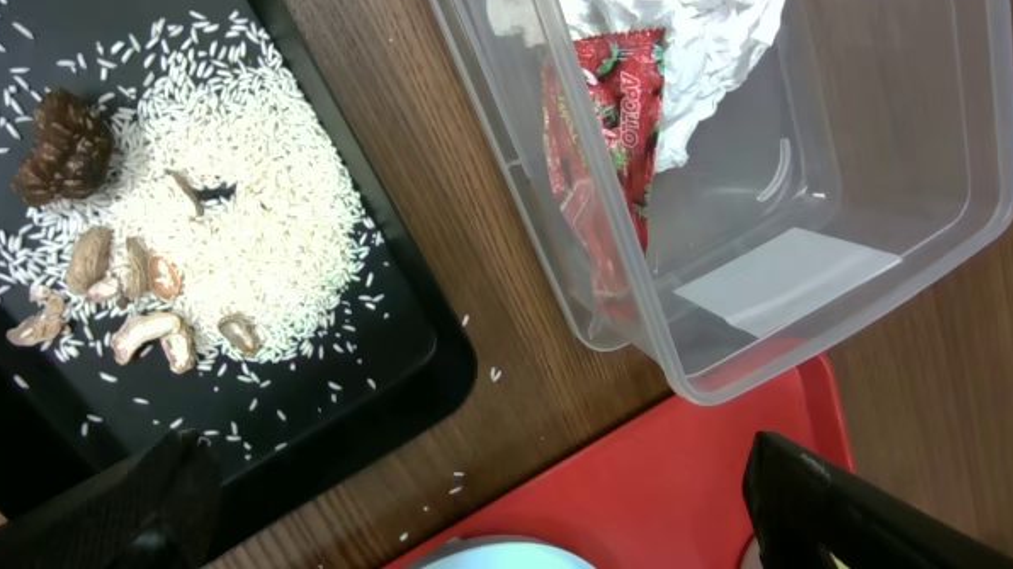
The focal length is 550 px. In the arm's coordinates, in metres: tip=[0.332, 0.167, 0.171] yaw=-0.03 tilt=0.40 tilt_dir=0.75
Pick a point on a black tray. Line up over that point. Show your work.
Black tray: pixel (22, 452)
Going straight down, the gripper lands at: (371, 268)
Error right in the image ≈ -0.149 m
Error up in the image ≈ -0.073 m
Image right, in the arm's axes = (cos(yaw), sin(yaw)) = (cos(-0.03), sin(-0.03)) = (1.000, -0.030)
Image up, in the arm's axes = (-sin(yaw), cos(yaw)) = (0.030, 1.000)
Move = error right · image right + error up · image up = -0.149 · (1.000, -0.030) + (-0.073) · (0.030, 1.000) = (-0.151, -0.069) m
New position = tip + move = (0.332, 0.167) + (-0.151, -0.069) = (0.181, 0.098) m
Length of the move = √((-0.151)² + (-0.069)²) = 0.166 m
Lined up before the move (within 0.02 m)? 0.166 ≥ 0.02, so no
